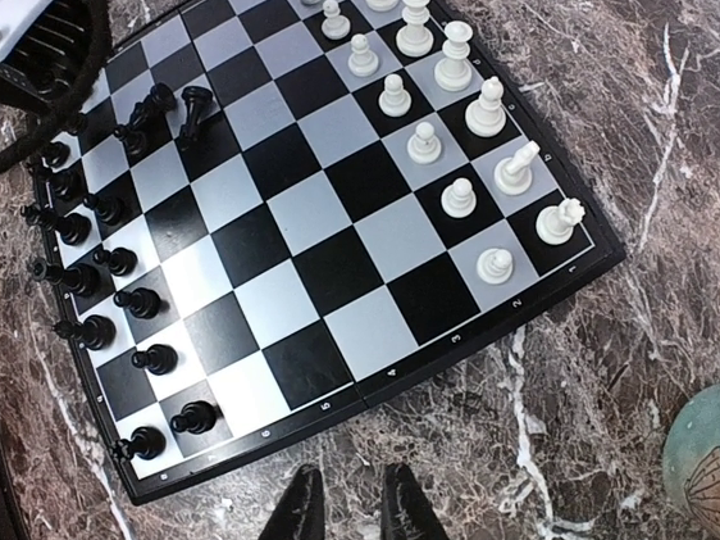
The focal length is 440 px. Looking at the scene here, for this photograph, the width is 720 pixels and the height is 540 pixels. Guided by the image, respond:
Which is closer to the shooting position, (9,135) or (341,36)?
(341,36)

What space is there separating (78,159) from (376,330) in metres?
0.21

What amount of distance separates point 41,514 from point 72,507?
0.04 meters

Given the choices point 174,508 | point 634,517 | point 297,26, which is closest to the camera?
point 634,517

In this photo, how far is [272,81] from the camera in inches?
8.69

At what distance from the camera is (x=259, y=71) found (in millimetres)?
223

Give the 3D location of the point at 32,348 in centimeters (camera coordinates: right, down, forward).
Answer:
(-21.5, 5.3, 23.1)

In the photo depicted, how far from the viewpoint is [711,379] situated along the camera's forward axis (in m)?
0.18

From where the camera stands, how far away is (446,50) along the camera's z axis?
18.4cm

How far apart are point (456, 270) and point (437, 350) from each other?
3.7 centimetres

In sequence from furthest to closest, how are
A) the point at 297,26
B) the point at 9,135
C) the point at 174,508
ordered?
the point at 9,135, the point at 297,26, the point at 174,508

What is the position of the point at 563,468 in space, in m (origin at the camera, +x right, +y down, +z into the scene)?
(0.101, 0.098, 0.187)

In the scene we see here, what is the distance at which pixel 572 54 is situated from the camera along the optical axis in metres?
0.22

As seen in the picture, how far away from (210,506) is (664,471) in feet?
0.79

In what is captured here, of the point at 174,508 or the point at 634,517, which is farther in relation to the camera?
the point at 174,508

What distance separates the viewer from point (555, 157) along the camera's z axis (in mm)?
196

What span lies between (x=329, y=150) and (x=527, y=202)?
3.86 inches

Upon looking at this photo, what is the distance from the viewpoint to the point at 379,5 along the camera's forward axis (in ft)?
0.71

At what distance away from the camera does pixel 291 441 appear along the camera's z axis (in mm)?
190

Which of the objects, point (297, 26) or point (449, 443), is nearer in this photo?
point (449, 443)

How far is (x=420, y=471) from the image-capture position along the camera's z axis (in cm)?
19.5

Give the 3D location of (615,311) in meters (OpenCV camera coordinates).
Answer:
(0.129, 0.021, 0.196)

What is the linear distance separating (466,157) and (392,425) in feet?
0.43
